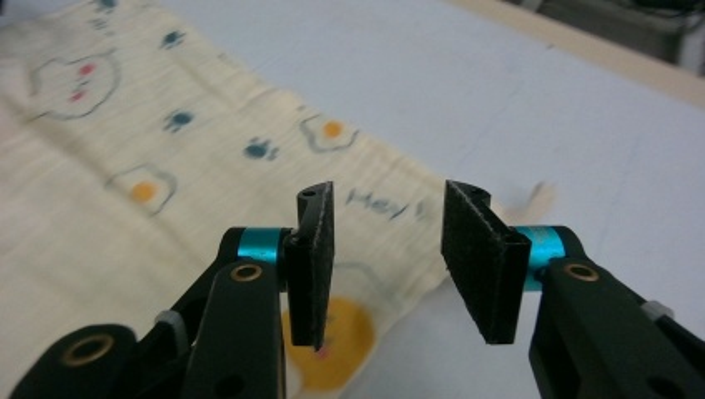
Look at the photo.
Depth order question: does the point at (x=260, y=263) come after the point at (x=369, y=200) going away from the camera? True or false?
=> false
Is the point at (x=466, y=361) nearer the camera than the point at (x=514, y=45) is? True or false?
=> true
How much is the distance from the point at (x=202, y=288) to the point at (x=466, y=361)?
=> Close to 10.2 cm.
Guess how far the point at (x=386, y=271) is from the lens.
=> 14.9 cm from the camera.
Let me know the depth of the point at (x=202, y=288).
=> Depth: 7.0 cm.
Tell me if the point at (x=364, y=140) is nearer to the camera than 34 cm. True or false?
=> true
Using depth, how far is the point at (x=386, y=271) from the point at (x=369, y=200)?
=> 3.6 cm or so.
